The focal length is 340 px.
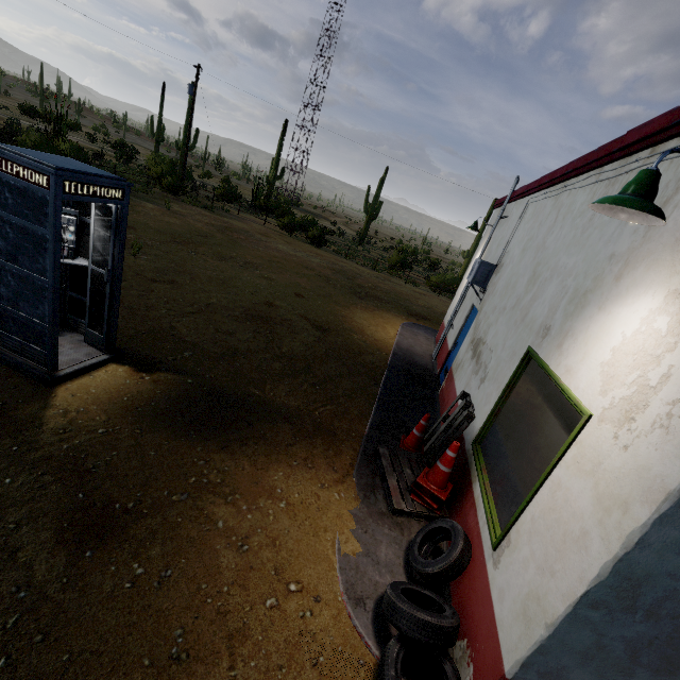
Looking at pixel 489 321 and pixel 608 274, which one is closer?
pixel 608 274

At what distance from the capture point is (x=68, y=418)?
4.14 m

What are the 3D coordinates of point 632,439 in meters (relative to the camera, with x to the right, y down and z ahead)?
(1.86, 0.63, 2.16)

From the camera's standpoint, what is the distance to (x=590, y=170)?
4.55 metres

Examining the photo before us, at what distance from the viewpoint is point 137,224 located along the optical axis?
13812 millimetres

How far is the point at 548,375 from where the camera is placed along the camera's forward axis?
11.5ft

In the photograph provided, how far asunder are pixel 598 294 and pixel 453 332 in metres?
6.57

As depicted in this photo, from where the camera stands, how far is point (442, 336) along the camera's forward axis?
10.5m

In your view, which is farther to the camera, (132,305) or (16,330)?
(132,305)

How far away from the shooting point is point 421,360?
10.1m

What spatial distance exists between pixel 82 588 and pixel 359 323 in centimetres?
953

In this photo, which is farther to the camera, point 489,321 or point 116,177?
point 489,321

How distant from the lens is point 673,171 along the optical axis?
2852 millimetres

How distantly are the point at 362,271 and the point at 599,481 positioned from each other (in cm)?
2129

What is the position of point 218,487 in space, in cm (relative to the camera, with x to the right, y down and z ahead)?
(-141, 171, 395)

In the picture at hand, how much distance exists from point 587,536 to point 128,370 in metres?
5.87

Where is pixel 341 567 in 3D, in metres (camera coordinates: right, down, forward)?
(0.02, 2.39, 3.56)

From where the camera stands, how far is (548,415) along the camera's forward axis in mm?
3303

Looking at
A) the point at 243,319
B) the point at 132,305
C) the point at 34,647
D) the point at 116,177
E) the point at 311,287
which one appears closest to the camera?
the point at 34,647

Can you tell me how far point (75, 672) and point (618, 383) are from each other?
14.1ft

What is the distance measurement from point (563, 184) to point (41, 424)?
7988 mm

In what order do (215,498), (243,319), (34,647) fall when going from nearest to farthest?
(34,647) < (215,498) < (243,319)

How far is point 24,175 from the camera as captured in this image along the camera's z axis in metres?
3.73
